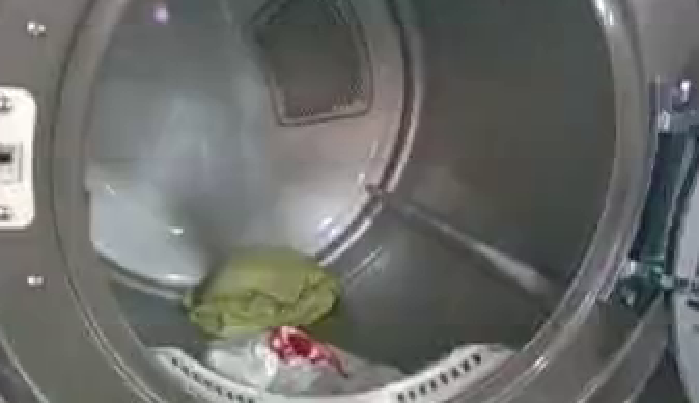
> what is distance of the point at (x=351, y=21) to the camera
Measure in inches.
5.4 in
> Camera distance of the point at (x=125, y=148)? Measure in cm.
13.3 cm
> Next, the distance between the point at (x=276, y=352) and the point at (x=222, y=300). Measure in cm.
2.8 cm
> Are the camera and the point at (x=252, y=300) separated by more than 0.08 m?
yes
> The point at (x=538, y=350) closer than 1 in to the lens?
no
